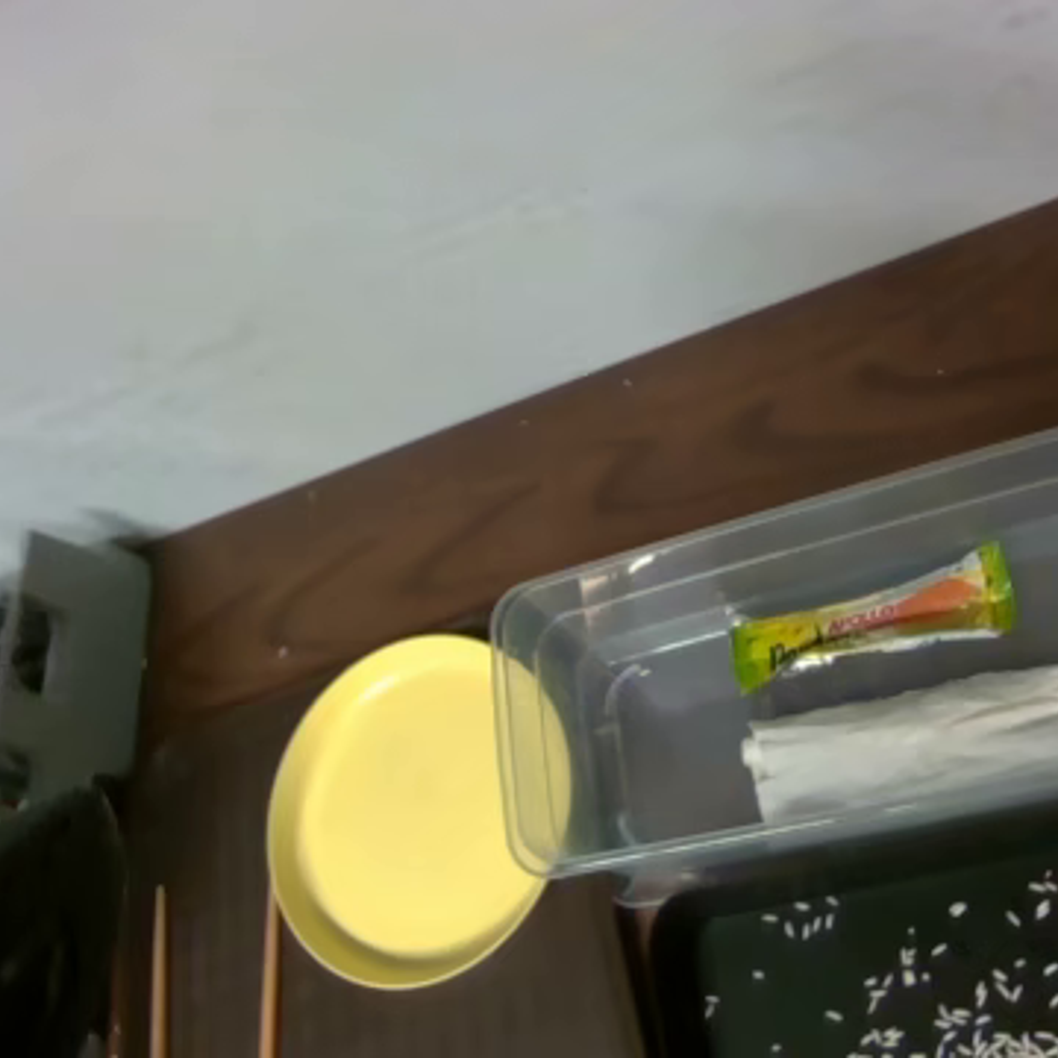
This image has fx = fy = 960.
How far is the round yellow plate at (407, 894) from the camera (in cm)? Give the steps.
True span ≈ 18.0 cm
Opposite edges: (358, 666), (430, 981)
Span in pixels = √((430 - 358)² + (981 - 666)²) = 323 px
Distance = focal length × true span / span in pixels = 960 × 18.0 / 323 = 53.5 cm
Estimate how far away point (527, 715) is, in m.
0.436
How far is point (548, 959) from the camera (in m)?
0.470
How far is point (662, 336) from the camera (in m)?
0.600
